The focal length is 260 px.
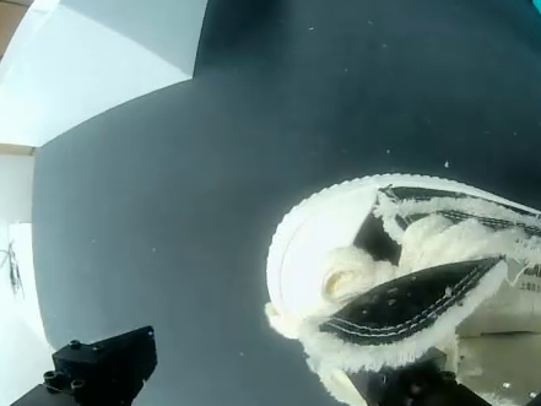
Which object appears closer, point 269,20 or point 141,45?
point 141,45

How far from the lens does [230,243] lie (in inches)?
7.26

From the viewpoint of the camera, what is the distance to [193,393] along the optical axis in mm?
190

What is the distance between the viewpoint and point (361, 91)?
15.9 centimetres

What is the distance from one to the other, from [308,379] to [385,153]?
16.6 centimetres

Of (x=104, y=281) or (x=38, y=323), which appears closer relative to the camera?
(x=104, y=281)

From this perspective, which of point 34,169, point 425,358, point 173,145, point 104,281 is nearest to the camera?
point 425,358

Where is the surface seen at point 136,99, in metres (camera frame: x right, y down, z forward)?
(-0.134, -0.113, 0.229)

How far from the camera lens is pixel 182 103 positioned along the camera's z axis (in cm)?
20.8

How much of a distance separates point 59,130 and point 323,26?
358 millimetres

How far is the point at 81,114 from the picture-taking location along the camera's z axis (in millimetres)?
240

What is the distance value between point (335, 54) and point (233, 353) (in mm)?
243

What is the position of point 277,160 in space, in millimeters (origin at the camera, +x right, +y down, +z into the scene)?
(5, -29, 176)

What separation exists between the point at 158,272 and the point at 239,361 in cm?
10.4

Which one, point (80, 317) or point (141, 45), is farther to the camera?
point (80, 317)

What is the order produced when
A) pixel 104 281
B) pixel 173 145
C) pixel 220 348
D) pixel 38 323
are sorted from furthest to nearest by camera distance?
pixel 38 323, pixel 104 281, pixel 173 145, pixel 220 348

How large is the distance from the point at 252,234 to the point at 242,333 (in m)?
0.076

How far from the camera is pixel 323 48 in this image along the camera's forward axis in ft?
0.556

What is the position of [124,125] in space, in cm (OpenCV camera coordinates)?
(-14.9, -8.7, 23.3)

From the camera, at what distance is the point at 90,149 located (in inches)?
10.03

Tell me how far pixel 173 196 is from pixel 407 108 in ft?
0.622

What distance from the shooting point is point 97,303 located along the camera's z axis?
241mm

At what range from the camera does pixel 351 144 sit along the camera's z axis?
0.526 ft
